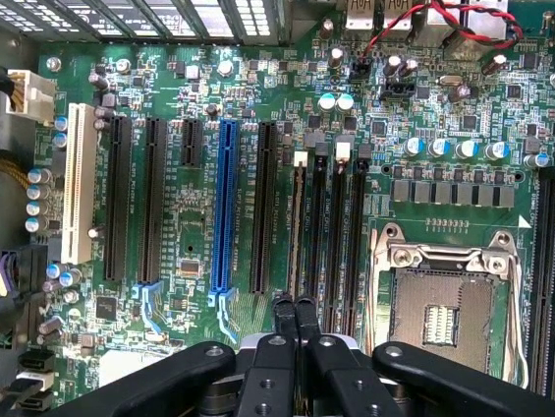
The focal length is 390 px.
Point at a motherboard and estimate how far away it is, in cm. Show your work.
Location: (214, 181)
Opposite edges: (30, 212), (552, 192)
Size in pixels = √((552 − 30)² + (212 − 192)²) = 522 px
Real size ≈ 27.4 cm
Distance = focal length × real size / size in pixels = 390 × 27.4 / 522 = 20.5 cm
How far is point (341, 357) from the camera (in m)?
0.103
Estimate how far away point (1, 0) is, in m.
0.173
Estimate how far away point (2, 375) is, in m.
0.218
